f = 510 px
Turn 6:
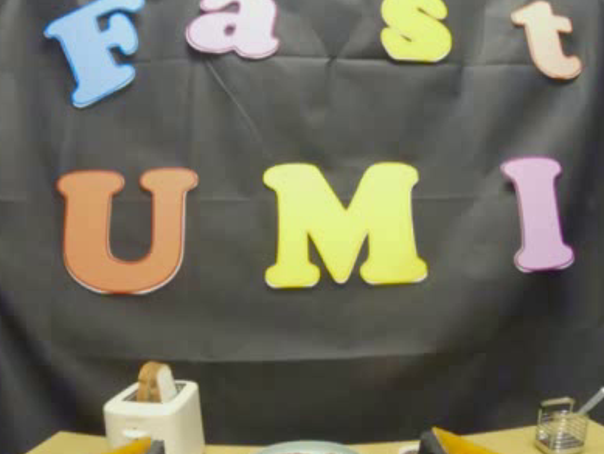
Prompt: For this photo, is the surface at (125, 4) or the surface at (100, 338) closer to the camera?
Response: Comparing the surface at (125, 4) with the surface at (100, 338), the nearer to the camera is the surface at (100, 338).

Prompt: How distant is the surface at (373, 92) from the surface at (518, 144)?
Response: A string stretched from the surface at (518, 144) to the surface at (373, 92) would measure 38 cm.

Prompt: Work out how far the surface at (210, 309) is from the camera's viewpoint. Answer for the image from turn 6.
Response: The surface at (210, 309) has a depth from the camera of 102 cm.

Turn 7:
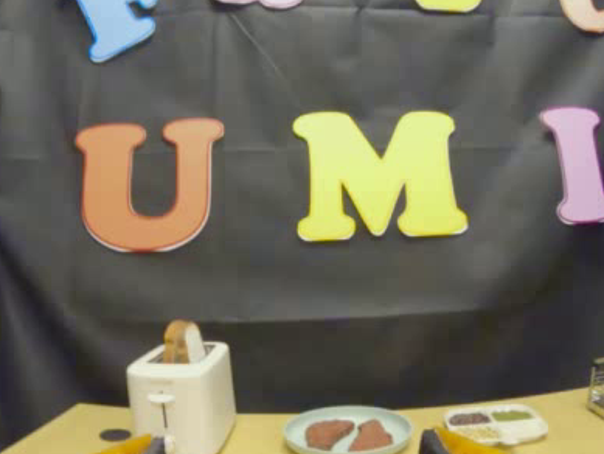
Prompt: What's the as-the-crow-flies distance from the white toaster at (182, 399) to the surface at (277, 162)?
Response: Measured point to point, the white toaster at (182, 399) and the surface at (277, 162) are 57 cm apart.

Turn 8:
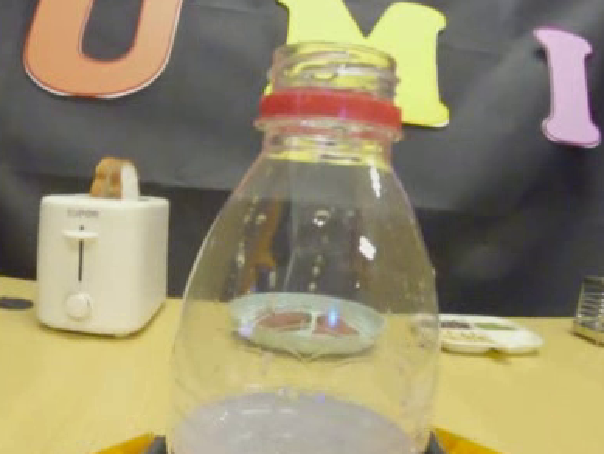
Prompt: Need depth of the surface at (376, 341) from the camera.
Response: Looking through the camera, the surface at (376, 341) is about 10 cm away.

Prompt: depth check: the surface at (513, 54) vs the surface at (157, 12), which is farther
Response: Depth comparison of the surface at (513, 54) and the surface at (157, 12): the farther is the surface at (513, 54).

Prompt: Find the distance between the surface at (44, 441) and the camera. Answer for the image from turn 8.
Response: By my estimate, the surface at (44, 441) is 26 cm from the camera.

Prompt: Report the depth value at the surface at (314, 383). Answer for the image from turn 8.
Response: In camera coordinates, the surface at (314, 383) has a depth of 10 cm.

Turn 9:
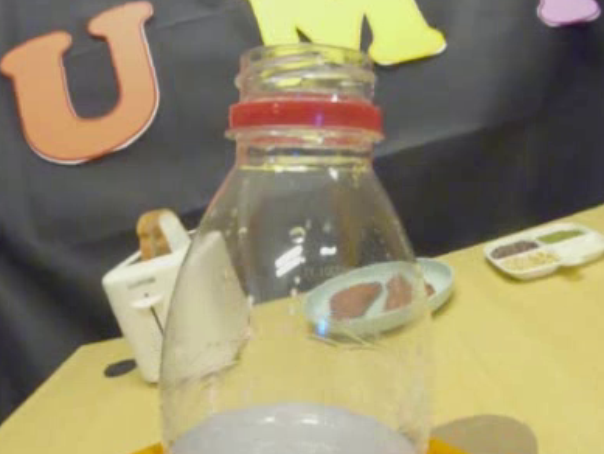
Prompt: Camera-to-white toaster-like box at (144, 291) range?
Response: The z-distance from the camera to the white toaster-like box at (144, 291) is 54 cm.

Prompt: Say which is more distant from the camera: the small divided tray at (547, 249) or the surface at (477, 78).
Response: Between the small divided tray at (547, 249) and the surface at (477, 78), the object deeper in the scene is the surface at (477, 78).

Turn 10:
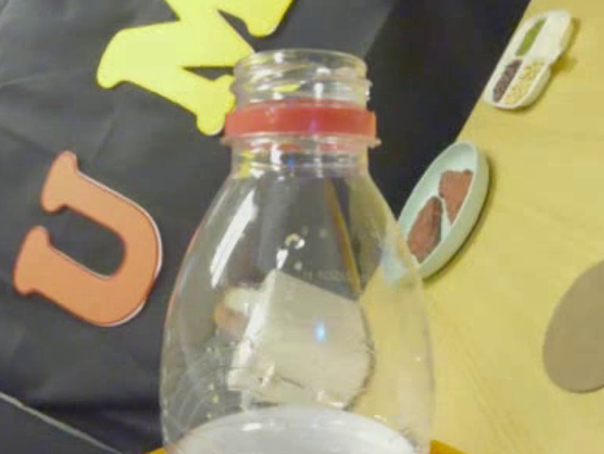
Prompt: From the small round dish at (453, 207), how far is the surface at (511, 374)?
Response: The Euclidean distance from the small round dish at (453, 207) to the surface at (511, 374) measures 26 cm.

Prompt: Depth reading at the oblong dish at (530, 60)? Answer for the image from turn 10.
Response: The estimated depth of the oblong dish at (530, 60) from the camera is 56 cm.

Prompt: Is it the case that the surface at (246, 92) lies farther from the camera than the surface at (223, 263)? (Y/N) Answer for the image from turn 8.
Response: Y

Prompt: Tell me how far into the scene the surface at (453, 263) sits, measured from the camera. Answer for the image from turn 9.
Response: Relative to the camera, the surface at (453, 263) sits at a depth of 68 cm.

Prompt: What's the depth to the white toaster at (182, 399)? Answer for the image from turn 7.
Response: The distance from the camera to the white toaster at (182, 399) is 64 cm.

